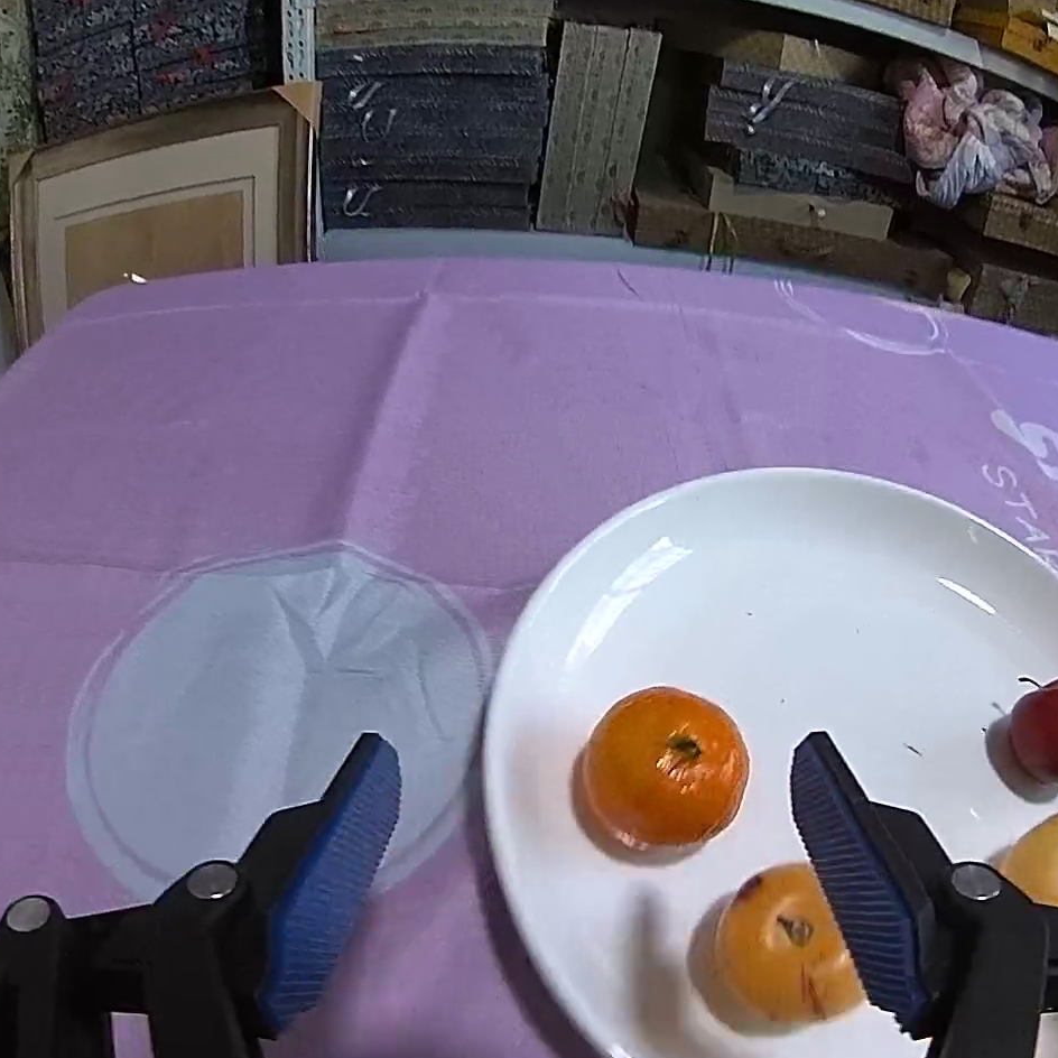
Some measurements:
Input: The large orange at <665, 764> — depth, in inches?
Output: 6.8
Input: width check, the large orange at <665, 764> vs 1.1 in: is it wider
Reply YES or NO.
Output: YES
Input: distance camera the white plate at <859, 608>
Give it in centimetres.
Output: 26.6
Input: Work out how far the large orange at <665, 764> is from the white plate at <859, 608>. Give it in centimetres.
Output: 13.4
